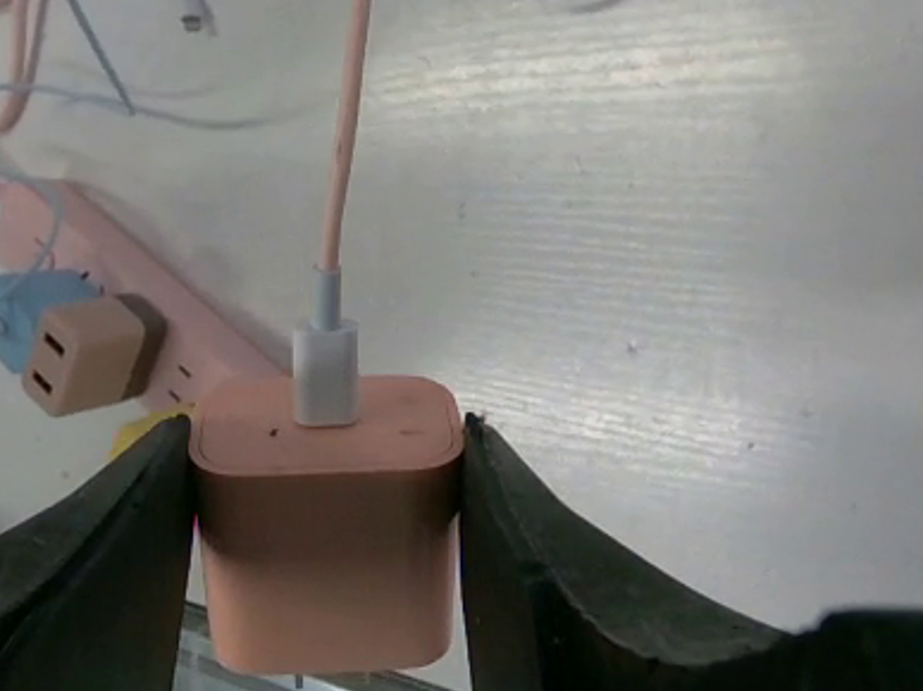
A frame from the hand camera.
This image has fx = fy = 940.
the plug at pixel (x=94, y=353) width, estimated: 0.054 m
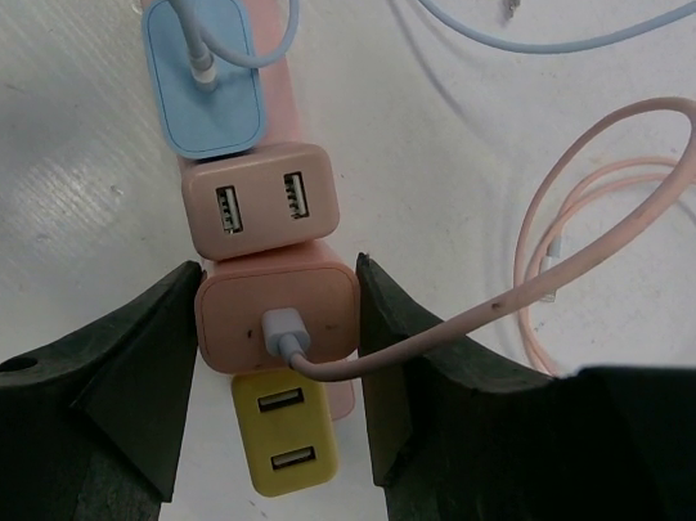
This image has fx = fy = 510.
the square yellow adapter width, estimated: 0.024 m
